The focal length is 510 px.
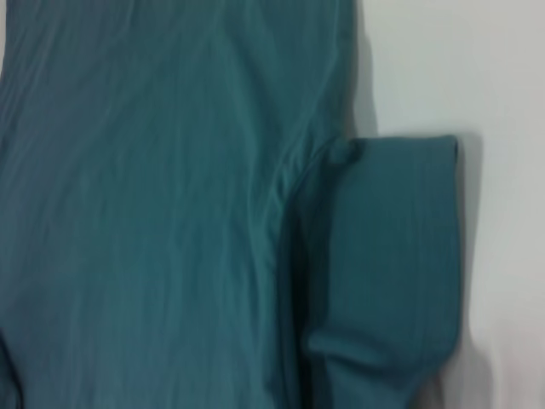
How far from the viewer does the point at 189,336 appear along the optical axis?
0.33m

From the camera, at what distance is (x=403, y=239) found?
0.25m

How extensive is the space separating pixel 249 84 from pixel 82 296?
22.3cm

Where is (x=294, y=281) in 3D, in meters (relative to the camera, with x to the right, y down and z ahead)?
(0.009, 0.041, 0.281)

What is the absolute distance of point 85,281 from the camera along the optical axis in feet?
1.40

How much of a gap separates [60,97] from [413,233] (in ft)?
1.44

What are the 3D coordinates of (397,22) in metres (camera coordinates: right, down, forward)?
(0.066, -0.101, 0.286)

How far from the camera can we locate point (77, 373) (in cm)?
40.2

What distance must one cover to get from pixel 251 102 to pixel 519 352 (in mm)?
217

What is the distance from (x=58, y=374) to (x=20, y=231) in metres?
0.18

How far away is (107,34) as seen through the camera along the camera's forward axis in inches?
20.21

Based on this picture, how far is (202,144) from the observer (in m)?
0.37

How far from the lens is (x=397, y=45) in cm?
28.2

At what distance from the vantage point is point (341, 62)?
0.30 metres

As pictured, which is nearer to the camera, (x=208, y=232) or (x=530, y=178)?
(x=530, y=178)

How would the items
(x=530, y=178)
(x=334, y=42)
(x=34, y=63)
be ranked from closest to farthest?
1. (x=530, y=178)
2. (x=334, y=42)
3. (x=34, y=63)

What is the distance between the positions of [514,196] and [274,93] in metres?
0.16

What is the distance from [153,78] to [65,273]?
18.4 centimetres

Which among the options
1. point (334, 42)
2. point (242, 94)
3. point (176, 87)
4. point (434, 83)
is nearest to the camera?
point (434, 83)

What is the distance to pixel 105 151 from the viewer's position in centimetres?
46.0

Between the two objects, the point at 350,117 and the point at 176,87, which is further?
the point at 176,87

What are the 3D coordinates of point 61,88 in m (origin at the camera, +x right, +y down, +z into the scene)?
(-0.229, -0.126, 0.553)

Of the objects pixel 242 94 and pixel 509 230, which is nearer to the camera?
pixel 509 230
